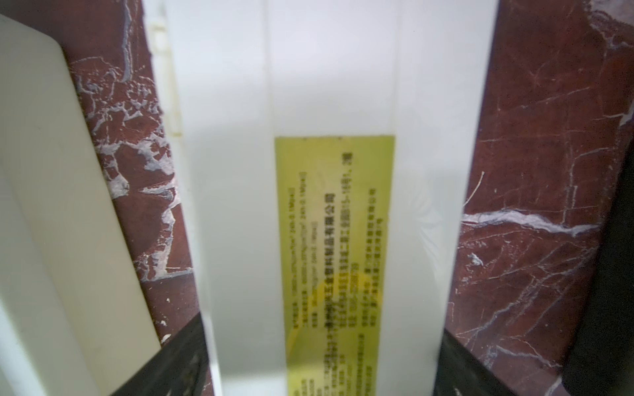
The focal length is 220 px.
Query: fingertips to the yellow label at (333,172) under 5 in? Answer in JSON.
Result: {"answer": true}
